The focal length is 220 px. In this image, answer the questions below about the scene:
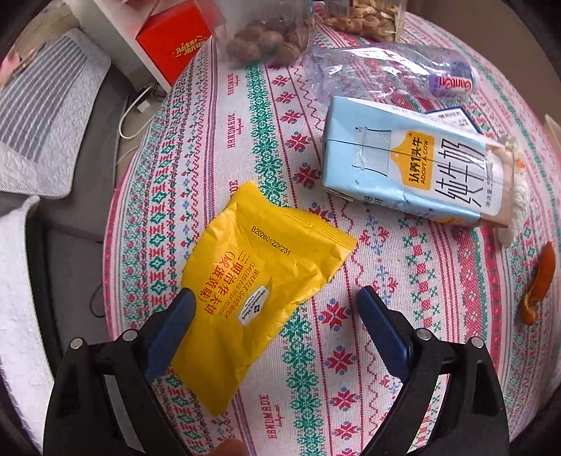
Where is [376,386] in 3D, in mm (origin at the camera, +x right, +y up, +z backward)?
(60, -92, -95)

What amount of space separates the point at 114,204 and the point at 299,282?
19.4 cm

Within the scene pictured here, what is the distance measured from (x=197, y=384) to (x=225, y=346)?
3.5 centimetres

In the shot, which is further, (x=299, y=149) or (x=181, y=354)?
(x=299, y=149)

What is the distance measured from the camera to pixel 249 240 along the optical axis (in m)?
0.118

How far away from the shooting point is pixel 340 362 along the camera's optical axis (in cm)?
10.4

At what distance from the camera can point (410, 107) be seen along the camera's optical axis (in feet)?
0.434

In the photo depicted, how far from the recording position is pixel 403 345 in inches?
2.48

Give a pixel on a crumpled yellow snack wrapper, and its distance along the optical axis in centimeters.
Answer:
[259, 288], 11.5 centimeters

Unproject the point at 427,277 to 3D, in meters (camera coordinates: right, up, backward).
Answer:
(0.089, -0.027, -0.103)

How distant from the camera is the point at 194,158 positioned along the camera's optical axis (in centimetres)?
15.9

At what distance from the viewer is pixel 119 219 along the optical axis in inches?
6.40

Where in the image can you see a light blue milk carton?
[414,172]

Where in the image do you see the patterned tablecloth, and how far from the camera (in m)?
(316, 368), 0.106 m

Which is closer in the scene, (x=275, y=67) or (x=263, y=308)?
(x=263, y=308)

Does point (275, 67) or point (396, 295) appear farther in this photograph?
point (275, 67)

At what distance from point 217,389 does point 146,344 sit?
0.060 metres

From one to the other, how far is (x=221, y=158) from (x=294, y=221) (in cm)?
8.1

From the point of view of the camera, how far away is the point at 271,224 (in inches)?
4.58

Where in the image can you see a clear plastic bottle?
(386, 70)

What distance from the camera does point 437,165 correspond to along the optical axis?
8.0 centimetres
